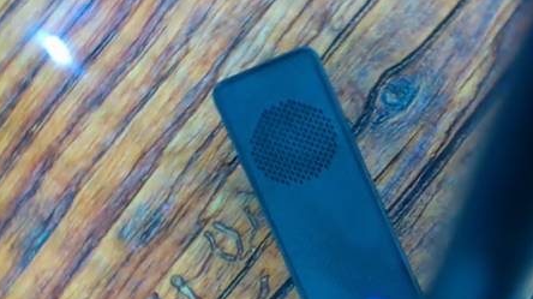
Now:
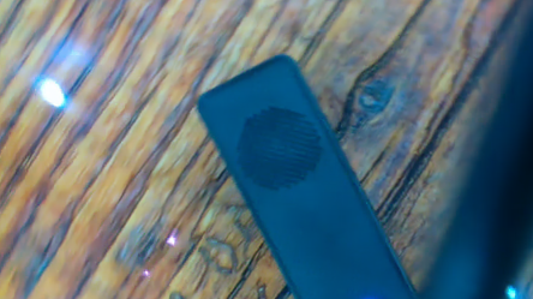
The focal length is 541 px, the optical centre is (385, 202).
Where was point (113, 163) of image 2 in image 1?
[125, 137]
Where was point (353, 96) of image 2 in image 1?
[376, 92]
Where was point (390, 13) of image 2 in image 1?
[421, 12]
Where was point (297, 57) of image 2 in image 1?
[322, 47]
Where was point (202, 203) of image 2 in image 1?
[212, 186]
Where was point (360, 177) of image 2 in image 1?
[375, 174]
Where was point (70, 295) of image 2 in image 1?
[68, 270]
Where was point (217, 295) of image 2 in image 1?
[219, 282]
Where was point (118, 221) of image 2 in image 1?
[124, 197]
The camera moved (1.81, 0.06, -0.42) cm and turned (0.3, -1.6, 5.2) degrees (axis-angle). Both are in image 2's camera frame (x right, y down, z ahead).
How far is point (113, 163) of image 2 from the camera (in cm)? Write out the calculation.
In image 1: (125, 137)
Lens distortion: small
With the camera's turn undone = (125, 137) rotated by (-0.3, 1.6, -5.2) degrees = (139, 164)
Parallax in x = 139 − 113 = 26 px
Pixels from centre = 139 − 385 = -246 px
Depth = (focal length × move right − pixels from centre × move ahead) ÷ parallax = (541 × 1.81 − (-246) × (-0.42)) ÷ 26 = (979.21 − 103.32) ÷ 26 = 875.89 ÷ 26 = 33.7 cm
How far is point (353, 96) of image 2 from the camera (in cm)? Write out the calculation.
In image 1: (376, 92)
Lens distortion: small
With the camera's turn undone = (376, 92) rotated by (-0.3, 1.6, -5.2) degrees = (381, 96)
Parallax in x = 381 − 353 = 28 px
Pixels from centre = 381 − 385 = -4 px
Depth = (focal length × move right − pixels from centre × move ahead) ÷ parallax = (541 × 1.81 − (-4) × (-0.42)) ÷ 28 = (979.21 − 1.68) ÷ 28 = 977.53 ÷ 28 = 34.9 cm
